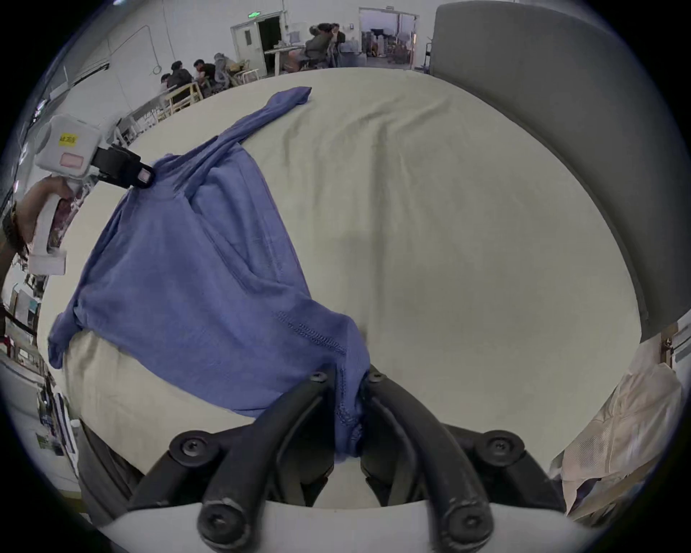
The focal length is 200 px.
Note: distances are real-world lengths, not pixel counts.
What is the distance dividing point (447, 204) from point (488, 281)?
83 millimetres

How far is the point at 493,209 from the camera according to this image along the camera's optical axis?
17.3 centimetres

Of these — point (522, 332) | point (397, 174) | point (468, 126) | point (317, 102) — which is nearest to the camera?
point (522, 332)

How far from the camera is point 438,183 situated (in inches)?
7.40

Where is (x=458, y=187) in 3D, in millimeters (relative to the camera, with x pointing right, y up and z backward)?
(123, 96, -187)

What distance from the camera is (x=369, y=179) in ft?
0.621

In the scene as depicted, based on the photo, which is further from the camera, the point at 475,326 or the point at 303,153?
the point at 303,153

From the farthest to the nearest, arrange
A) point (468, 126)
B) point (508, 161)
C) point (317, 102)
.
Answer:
point (317, 102)
point (468, 126)
point (508, 161)

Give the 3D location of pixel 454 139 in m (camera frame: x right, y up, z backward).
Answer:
(0.172, 0.217, -0.246)

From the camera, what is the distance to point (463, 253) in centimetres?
14.9

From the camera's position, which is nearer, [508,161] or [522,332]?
[522,332]

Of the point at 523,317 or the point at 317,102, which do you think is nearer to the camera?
the point at 523,317

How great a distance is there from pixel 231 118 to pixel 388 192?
46.7 cm

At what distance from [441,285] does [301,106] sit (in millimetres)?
440

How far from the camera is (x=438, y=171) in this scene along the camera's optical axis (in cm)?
19.9

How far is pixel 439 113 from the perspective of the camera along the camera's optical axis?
30.6 cm

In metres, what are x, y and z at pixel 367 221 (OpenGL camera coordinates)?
(0.018, 0.045, -0.165)

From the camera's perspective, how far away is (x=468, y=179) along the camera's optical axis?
19.5 centimetres

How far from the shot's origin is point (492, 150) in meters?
0.239

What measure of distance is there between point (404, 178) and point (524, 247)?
0.468ft

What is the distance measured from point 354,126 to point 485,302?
0.955 ft

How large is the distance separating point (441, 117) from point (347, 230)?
0.354 meters

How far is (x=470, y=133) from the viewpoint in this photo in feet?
0.872
